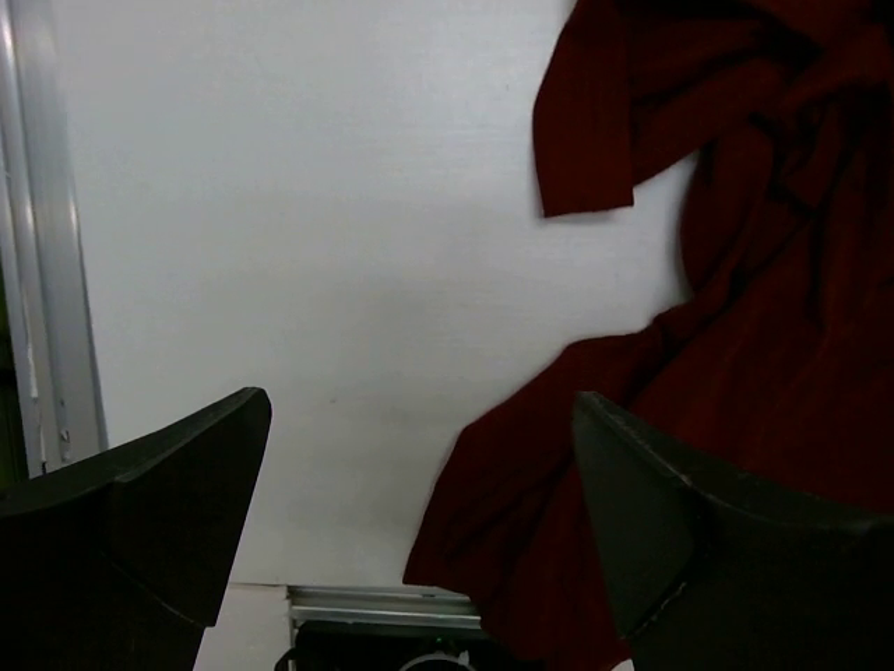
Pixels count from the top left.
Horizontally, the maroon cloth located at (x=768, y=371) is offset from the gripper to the right.
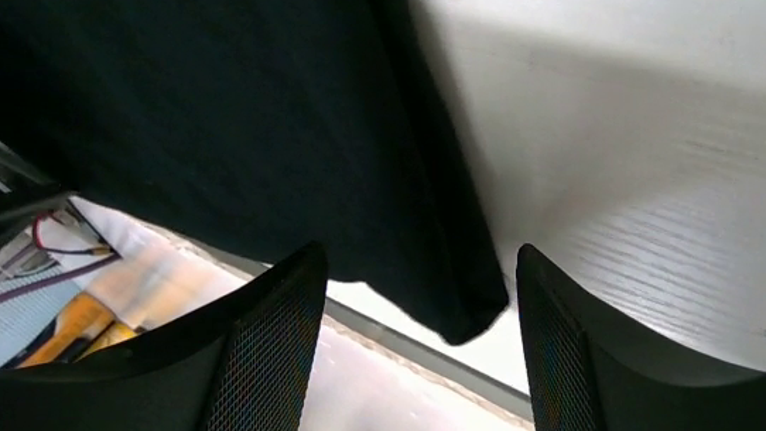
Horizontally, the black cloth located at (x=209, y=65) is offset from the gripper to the left.
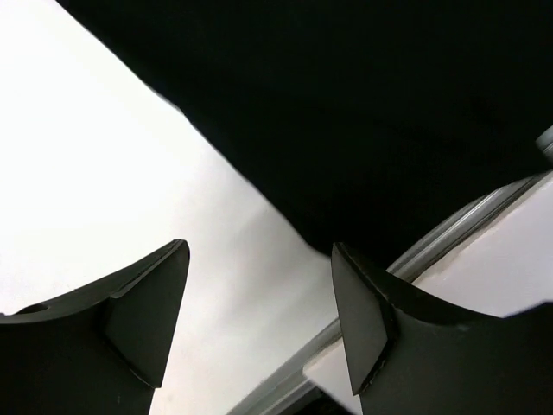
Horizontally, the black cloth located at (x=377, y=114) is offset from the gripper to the right.
